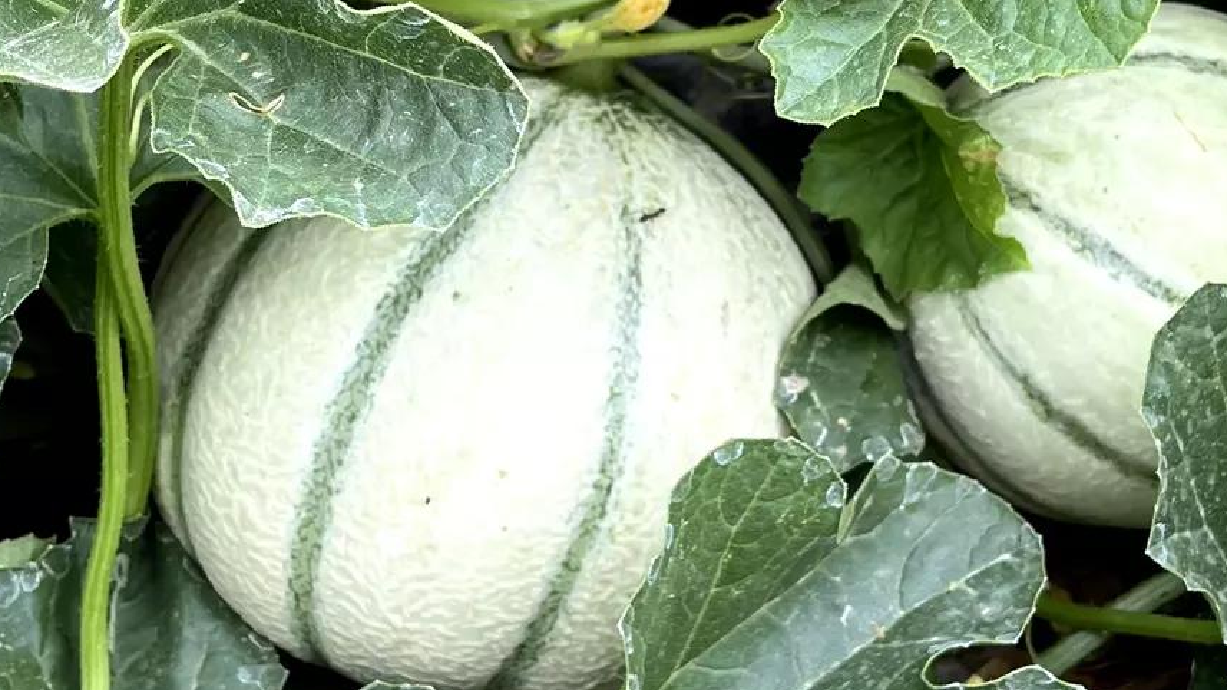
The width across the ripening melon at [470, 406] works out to 0.145 m.
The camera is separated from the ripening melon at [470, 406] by 0.727 m.
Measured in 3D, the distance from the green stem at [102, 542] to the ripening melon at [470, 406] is 0.083 m.
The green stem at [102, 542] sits 0.724 m from the camera.
